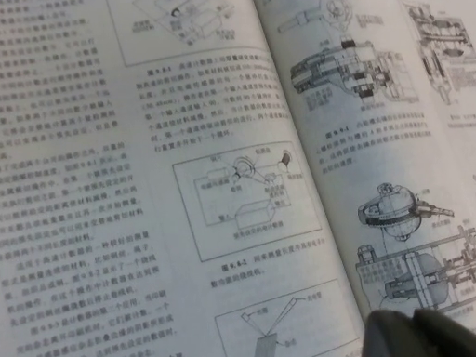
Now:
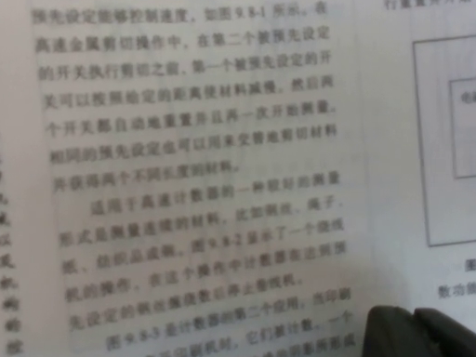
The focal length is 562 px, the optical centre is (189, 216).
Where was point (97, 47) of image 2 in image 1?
[12, 192]
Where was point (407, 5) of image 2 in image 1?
[166, 148]
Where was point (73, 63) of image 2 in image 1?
[1, 201]
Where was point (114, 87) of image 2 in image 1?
[23, 208]
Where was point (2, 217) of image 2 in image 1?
out of view
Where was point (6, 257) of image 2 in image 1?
out of view
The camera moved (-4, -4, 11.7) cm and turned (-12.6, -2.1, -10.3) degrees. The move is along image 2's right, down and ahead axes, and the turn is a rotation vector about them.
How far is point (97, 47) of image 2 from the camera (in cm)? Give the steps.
Match in image 1: (12, 192)
Lens distortion: small
Corrected for the turn = (12, 192) rotated by (12.6, 2.1, 10.3) degrees = (46, 36)
Disparity in x = 46 - 97 = -51 px
Pixels from centre = 46 - 189 = -143 px
Depth = (focal length × move right - pixels from centre × move ahead) / disparity = (562 × (-4) - (-143) × 11.7) / (-51) = (-2248 - (-1673.1)) / (-51) = -574.9 / (-51) = 11.3 cm
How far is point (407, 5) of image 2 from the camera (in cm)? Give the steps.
Match in image 1: (166, 148)
Lens distortion: small
Corrected for the turn = (166, 148) rotated by (12.6, 2.1, 10.3) degrees = (211, 16)
Disparity in x = 211 - 407 = -196 px
Pixels from centre = 211 - 189 = 22 px
Depth = (focal length × move right - pixels from centre × move ahead) / disparity = (562 × (-4) - 22 × 11.7) / (-196) = (-2248 - 257.4) / (-196) = -2505.4 / (-196) = 12.8 cm
